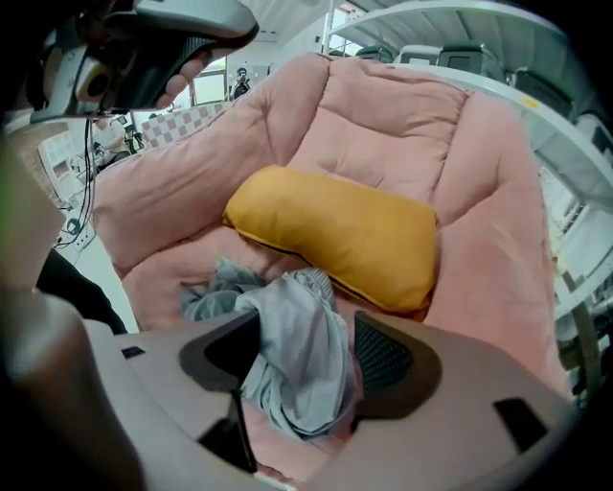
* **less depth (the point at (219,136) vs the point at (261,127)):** the point at (219,136)
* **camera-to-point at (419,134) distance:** 22.8 centimetres
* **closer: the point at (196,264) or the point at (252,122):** the point at (196,264)
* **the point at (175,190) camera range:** 18.0 centimetres
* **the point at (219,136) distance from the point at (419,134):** 41.9 centimetres
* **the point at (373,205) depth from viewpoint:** 17.7 centimetres
